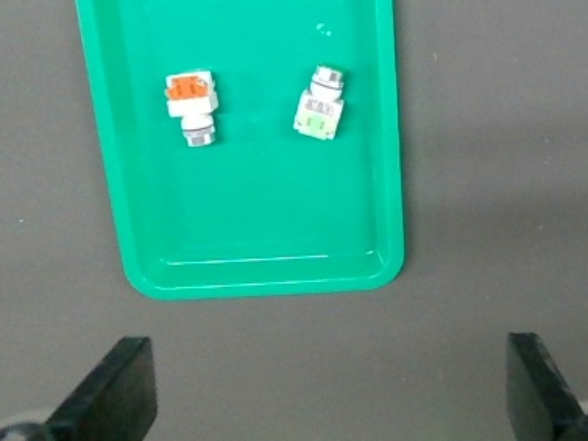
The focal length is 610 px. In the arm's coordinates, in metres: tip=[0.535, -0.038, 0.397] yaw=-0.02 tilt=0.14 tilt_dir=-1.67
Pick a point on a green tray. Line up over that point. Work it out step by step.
Green tray: at (270, 209)
Spot straight below the gripper: (364, 116)
Gap right in the picture ≈ -0.091 m
Gap up in the picture ≈ -0.089 m
Picture right, in the arm's axes = (cos(yaw), sin(yaw)) = (cos(-0.02), sin(-0.02)) = (1.000, -0.020)
Picture up, in the arm's axes = (-sin(yaw), cos(yaw)) = (0.020, 1.000)
Move = gap right * picture right + gap up * picture up = -0.091 * (1.000, -0.020) + (-0.089) * (0.020, 1.000) = (-0.093, -0.087) m
Goal = tip + move = (0.535, -0.038) + (-0.093, -0.087) = (0.442, -0.125) m
Length of the move = sqrt((-0.093)^2 + (-0.087)^2) = 0.127 m
Lined up before moving (within 0.02 m)? 0.127 >= 0.02, so no
